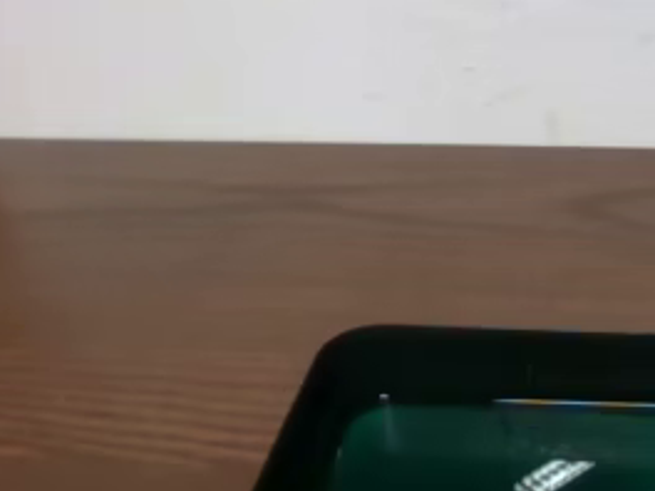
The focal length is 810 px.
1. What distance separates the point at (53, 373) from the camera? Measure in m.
It's 0.436 metres away.
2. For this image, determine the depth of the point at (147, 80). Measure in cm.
65.3 centimetres.
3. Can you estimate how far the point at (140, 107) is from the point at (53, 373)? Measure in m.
About 0.287 metres apart.
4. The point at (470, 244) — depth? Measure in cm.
48.5 centimetres from the camera.
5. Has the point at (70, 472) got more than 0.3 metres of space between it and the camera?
Yes.
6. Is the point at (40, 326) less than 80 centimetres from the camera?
Yes.
